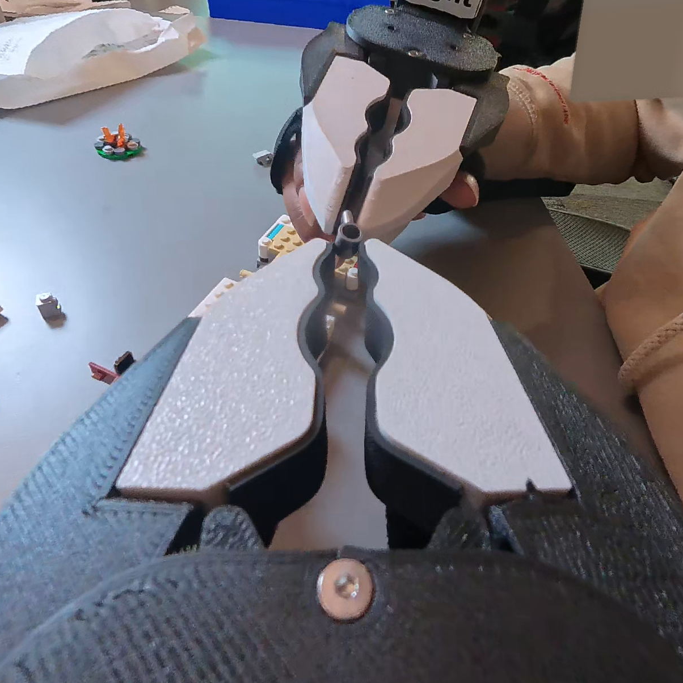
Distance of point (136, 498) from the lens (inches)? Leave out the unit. 2.6
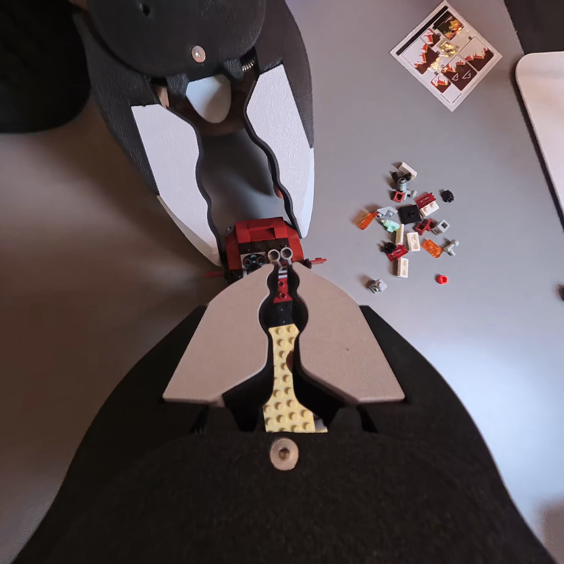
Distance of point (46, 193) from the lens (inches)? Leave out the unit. 7.1
